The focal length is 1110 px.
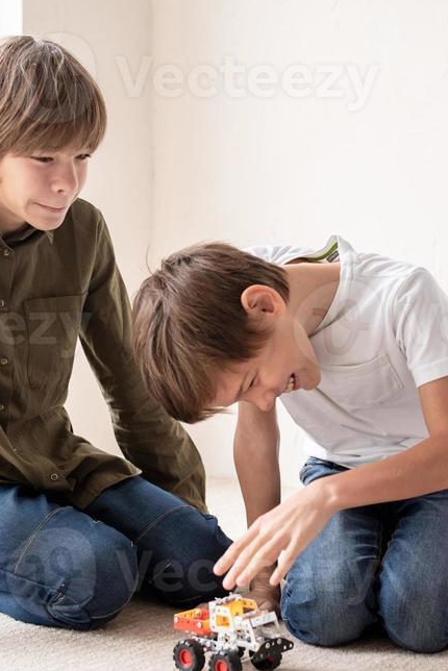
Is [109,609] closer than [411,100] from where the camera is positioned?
Yes

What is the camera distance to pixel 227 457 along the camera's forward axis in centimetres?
238

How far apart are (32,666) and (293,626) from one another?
29 centimetres

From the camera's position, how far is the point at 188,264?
1164 mm

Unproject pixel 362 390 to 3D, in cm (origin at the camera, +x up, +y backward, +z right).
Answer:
(-6, -131, 16)

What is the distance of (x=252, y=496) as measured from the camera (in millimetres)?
1365

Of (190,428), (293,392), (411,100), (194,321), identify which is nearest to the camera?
(194,321)

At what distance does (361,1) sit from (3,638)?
4.43 ft

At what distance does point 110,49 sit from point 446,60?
0.70 meters

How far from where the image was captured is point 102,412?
2.35 m

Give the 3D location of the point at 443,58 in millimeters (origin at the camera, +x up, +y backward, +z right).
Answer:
(493, -1983, 391)

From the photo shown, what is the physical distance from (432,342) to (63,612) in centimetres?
53

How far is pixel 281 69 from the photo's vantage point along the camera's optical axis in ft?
7.21

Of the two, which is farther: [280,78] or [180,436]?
[280,78]

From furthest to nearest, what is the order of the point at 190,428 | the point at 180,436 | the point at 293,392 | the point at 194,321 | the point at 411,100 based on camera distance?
the point at 190,428
the point at 411,100
the point at 180,436
the point at 293,392
the point at 194,321

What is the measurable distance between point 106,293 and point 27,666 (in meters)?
0.54

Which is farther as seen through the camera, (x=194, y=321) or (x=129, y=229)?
(x=129, y=229)

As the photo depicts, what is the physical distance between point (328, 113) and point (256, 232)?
0.29m

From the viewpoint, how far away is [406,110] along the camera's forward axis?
203 centimetres

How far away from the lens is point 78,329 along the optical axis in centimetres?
151

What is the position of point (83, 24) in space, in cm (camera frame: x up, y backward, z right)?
(62, -221, -28)

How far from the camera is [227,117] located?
2.29m

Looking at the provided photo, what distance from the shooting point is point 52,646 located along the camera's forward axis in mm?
1250
